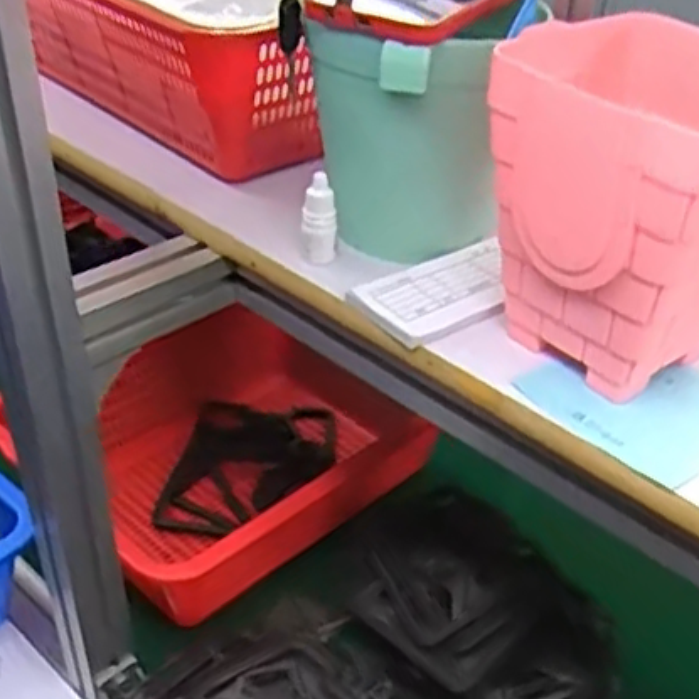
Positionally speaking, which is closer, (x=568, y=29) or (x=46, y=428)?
(x=568, y=29)

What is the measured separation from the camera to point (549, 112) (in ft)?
1.433

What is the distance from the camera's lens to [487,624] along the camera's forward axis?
2.380 feet

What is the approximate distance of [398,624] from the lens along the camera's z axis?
0.767 m

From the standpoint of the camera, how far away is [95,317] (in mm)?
584

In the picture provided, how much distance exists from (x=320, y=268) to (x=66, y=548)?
30.6 cm

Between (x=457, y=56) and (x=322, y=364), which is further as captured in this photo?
(x=322, y=364)

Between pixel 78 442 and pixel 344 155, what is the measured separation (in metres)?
0.265

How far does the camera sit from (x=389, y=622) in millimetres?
776

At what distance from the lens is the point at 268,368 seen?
3.499 ft

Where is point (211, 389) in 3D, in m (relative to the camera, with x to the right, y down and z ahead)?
(-0.147, 0.044, 1.034)

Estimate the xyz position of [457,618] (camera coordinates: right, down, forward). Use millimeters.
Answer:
(84, 211, 736)

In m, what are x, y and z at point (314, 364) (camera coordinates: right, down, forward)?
(-0.040, 0.018, 1.099)

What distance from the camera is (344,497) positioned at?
2.923 ft

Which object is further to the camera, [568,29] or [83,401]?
[83,401]

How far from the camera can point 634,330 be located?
0.458m

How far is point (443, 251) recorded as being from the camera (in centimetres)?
61.4

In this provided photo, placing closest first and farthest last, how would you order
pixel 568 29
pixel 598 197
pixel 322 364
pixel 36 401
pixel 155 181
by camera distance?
pixel 598 197, pixel 568 29, pixel 36 401, pixel 155 181, pixel 322 364

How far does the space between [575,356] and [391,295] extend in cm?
11.9

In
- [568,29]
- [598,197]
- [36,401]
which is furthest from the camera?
[36,401]

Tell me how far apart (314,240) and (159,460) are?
0.511 m

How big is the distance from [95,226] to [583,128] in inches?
38.17

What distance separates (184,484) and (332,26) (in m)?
0.564
